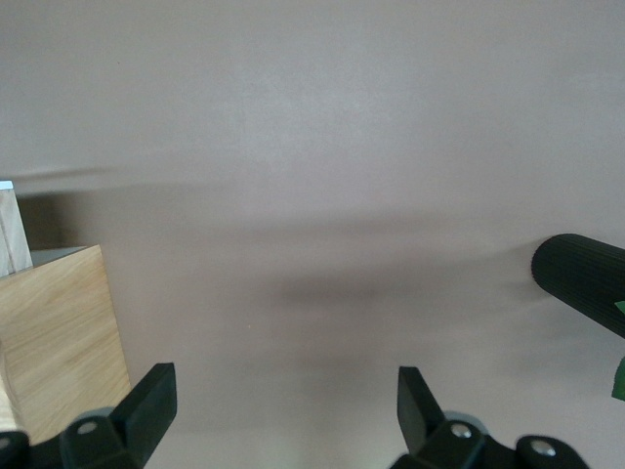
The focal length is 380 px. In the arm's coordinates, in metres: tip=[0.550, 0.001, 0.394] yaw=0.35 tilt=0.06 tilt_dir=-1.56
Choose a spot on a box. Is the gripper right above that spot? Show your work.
Box: pixel (59, 333)
Spot straight below the gripper: (310, 230)
Gap right in the image ≈ -0.312 m
Gap up in the image ≈ -0.109 m
Image right, in the arm's axes = (cos(yaw), sin(yaw)) = (cos(0.35), sin(0.35)) = (0.939, 0.343)
Image up, in the arm's axes = (-sin(yaw), cos(yaw)) = (-0.343, 0.939)
Move = gap right * image right + gap up * image up = -0.312 * (0.939, 0.343) + (-0.109) * (-0.343, 0.939) = (-0.256, -0.209) m
Target = tip + move = (0.550, 0.001) + (-0.256, -0.209) = (0.294, -0.208) m
Length of the move = sqrt((-0.256)^2 + (-0.209)^2) = 0.330 m
Lined up (within 0.02 m)? 0.330 >= 0.02, so no
